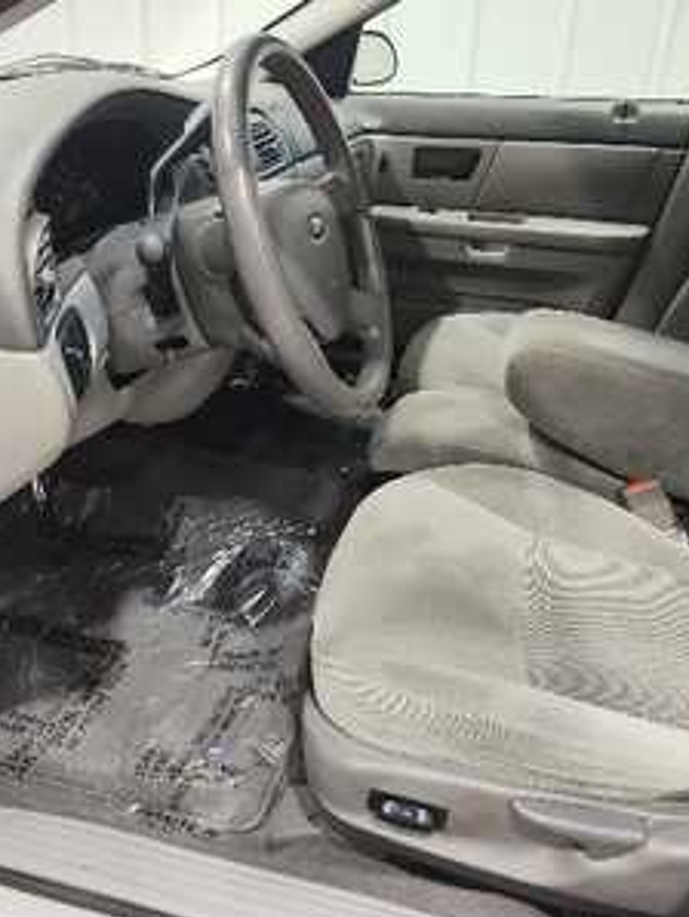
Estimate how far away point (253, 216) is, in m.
0.794
